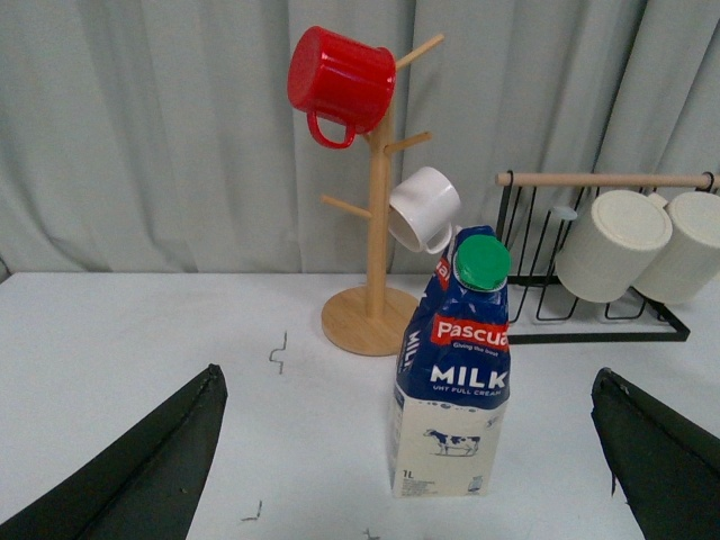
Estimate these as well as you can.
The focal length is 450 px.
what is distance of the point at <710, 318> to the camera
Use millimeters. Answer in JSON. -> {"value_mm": 559}
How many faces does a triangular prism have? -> A triangular prism has five faces.
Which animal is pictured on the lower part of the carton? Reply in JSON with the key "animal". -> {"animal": "cow"}
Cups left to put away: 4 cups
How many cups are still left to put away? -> There are 4 cups left to put away.
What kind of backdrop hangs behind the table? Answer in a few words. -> Pale grey curtains
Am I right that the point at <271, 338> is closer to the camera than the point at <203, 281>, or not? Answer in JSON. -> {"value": true}
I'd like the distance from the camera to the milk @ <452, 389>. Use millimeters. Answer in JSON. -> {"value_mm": 272}
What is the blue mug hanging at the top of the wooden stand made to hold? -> The mug at the top of the wooden stand is red, not blue, and mugs are made to hold drinks.
